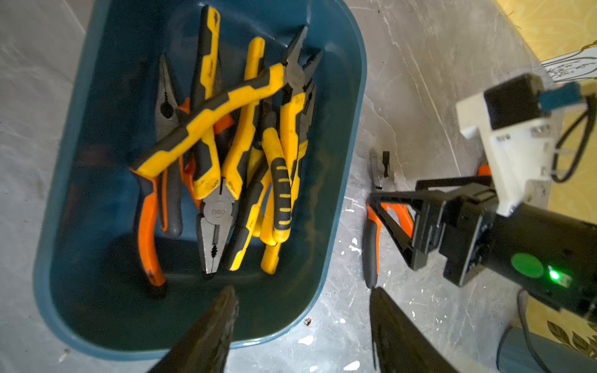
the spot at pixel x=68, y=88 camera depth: 5.6 in
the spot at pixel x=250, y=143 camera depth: 6.5 in
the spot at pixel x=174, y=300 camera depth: 6.2 in
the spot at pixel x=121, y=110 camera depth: 5.1 in
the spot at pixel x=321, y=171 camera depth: 7.5 in
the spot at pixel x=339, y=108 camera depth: 7.4 in
